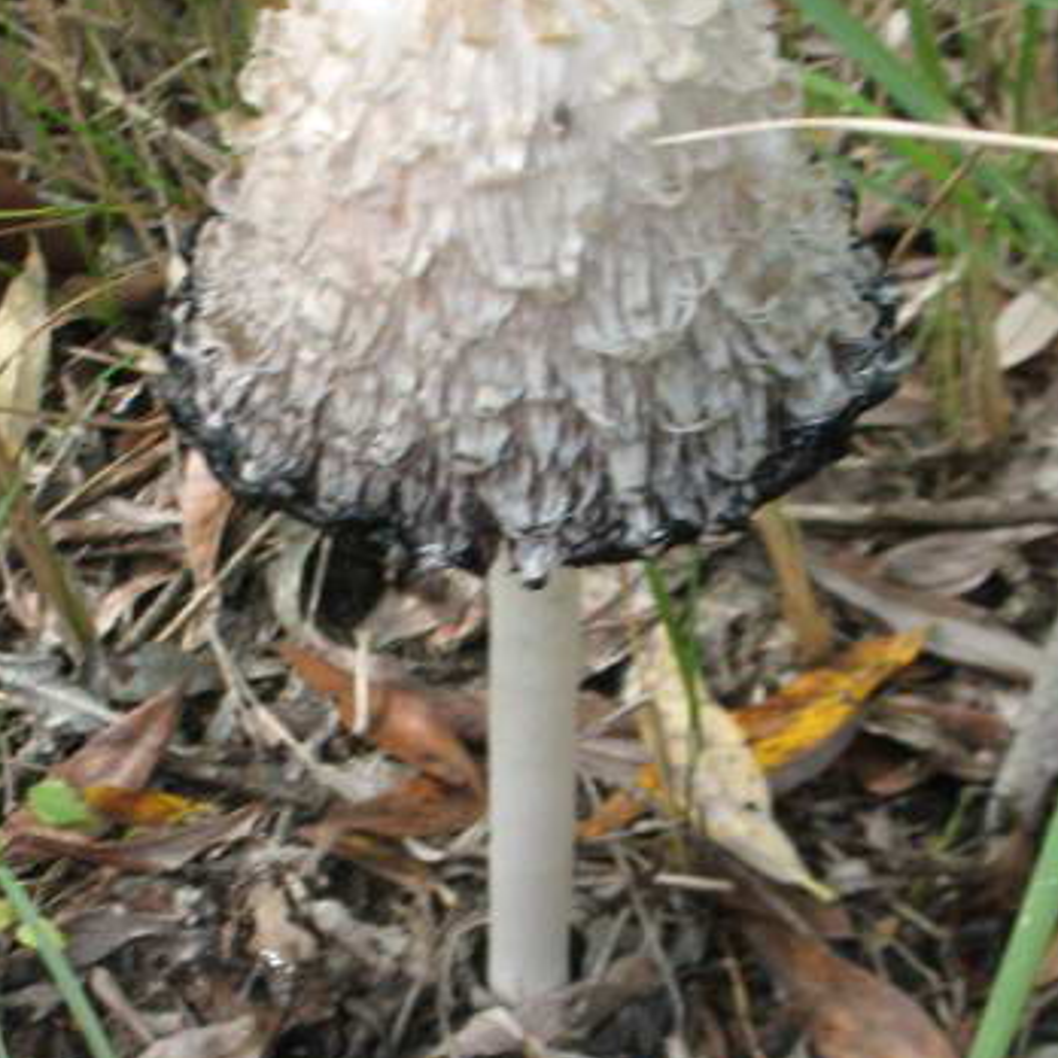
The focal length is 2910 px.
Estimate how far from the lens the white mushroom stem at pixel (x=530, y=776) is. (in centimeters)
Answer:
44.3 cm
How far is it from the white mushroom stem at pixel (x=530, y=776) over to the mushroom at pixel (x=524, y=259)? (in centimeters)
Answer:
12.1 cm
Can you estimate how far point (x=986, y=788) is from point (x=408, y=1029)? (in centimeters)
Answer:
11.2 cm
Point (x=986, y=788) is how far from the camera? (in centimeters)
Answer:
51.9 cm
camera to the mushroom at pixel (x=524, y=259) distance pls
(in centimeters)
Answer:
33.9 cm
